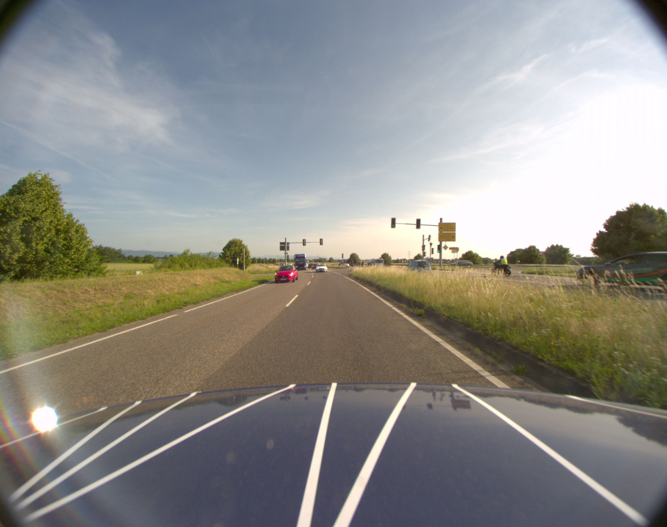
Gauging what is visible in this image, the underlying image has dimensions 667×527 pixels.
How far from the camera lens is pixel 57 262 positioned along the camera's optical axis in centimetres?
1107

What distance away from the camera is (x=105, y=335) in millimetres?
6053

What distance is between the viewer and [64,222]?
12.1m

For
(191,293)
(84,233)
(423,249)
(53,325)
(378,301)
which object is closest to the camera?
(53,325)

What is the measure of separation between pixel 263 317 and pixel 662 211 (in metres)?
40.7

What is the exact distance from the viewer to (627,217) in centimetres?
2566

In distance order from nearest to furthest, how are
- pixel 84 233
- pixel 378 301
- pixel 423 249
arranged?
1. pixel 378 301
2. pixel 84 233
3. pixel 423 249

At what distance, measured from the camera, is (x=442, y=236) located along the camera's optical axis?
33.1 m

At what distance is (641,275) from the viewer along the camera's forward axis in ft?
29.7

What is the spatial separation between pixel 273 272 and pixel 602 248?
44751 millimetres

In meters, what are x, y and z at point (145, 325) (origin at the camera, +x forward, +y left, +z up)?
(7.21, 5.83, -1.83)

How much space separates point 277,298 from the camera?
11716 mm

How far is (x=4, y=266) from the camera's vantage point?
10.1 meters

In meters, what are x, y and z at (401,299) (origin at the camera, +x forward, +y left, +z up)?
(9.12, -2.58, -1.29)

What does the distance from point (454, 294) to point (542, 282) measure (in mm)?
10584

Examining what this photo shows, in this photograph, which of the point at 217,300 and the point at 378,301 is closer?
the point at 378,301

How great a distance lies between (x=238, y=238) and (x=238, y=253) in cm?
385

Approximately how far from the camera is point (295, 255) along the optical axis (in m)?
56.6

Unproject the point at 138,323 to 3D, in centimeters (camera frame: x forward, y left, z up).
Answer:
(713, 599, -175)

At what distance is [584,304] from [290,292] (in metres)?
12.1

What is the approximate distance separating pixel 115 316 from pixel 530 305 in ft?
39.9

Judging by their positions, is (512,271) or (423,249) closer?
(512,271)

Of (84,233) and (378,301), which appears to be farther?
(84,233)
